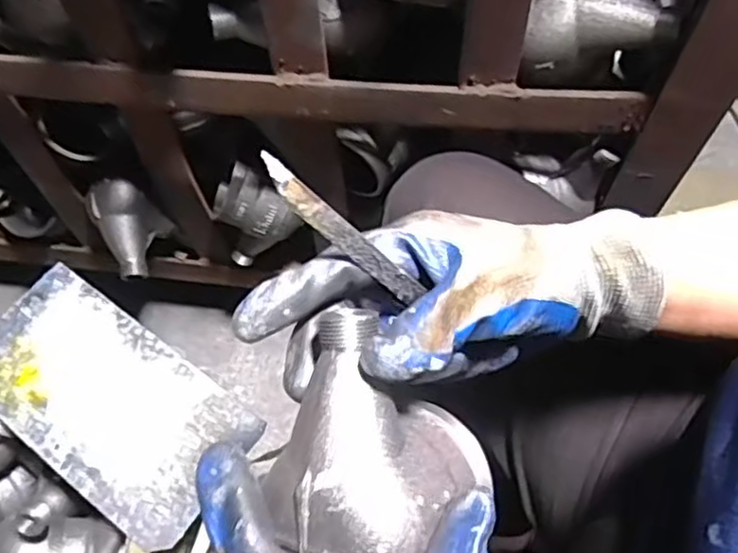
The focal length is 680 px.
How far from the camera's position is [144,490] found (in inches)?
19.70

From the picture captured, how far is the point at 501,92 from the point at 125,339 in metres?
0.351

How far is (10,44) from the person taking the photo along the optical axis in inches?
20.91

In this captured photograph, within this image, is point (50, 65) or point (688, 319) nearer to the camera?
point (688, 319)

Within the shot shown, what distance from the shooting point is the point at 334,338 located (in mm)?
280

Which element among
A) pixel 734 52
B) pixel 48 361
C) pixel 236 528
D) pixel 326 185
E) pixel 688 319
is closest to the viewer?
pixel 236 528

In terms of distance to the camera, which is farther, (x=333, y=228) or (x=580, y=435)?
(x=580, y=435)

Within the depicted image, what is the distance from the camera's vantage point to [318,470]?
269mm

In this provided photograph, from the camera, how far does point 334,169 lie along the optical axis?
0.592m

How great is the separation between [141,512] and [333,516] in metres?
0.287

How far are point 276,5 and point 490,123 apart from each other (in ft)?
0.565

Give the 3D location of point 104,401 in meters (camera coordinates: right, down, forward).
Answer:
(-0.207, 0.098, 0.536)

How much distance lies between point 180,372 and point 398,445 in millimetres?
310

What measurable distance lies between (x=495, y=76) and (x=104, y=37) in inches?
10.86

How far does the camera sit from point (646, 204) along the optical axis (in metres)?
0.556

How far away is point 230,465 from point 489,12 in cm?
30.7

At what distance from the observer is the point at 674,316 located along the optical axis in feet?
1.089

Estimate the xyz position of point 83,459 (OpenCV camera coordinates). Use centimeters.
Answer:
(-21.3, 13.7, 51.3)

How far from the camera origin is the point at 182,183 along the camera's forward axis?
62.1 centimetres

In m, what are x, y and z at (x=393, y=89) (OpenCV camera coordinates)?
(0.017, -0.132, 0.478)

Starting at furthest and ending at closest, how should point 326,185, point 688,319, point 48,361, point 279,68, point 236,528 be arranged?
point 326,185
point 48,361
point 279,68
point 688,319
point 236,528

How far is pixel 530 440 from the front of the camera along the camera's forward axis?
18.10 inches
